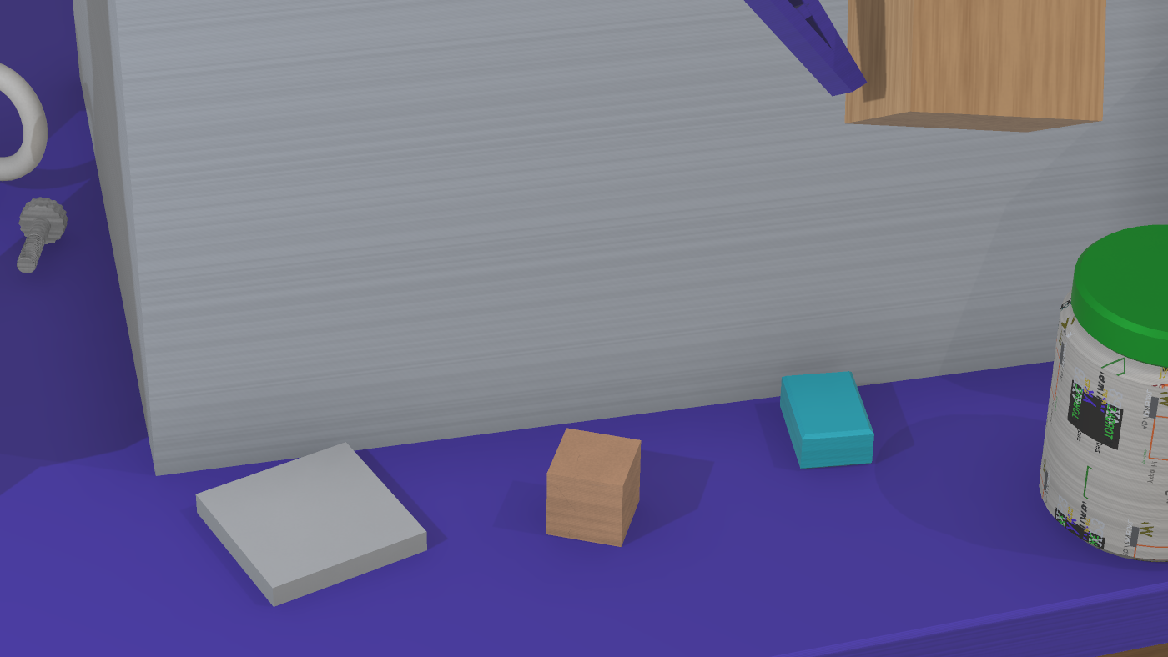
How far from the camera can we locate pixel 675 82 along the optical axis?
3.636 ft

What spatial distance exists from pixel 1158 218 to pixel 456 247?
0.278 m

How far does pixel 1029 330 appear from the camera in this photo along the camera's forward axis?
121.2 centimetres

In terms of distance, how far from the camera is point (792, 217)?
115.4cm

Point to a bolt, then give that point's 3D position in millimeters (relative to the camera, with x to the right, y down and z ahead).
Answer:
(39, 229), at (-224, -41, 1267)

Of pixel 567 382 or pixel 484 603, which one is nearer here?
pixel 484 603

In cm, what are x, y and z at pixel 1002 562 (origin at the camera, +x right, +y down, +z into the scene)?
(15.2, 8.5, 112.0)

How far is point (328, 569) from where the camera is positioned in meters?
1.100

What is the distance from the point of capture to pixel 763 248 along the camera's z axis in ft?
3.804

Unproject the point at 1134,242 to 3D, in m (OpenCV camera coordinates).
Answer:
(0.198, -0.031, 1.109)

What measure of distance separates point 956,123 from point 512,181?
390 millimetres

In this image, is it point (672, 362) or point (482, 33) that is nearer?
point (482, 33)

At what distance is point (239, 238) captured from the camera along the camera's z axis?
1.104m

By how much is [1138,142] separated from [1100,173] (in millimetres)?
18

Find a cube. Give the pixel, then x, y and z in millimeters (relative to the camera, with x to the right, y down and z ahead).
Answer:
(593, 487), at (3, 57, 1112)

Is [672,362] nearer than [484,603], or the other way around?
[484,603]

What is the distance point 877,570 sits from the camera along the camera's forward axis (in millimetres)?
1116

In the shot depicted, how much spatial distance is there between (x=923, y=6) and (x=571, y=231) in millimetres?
435

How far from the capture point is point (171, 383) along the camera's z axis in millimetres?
1133
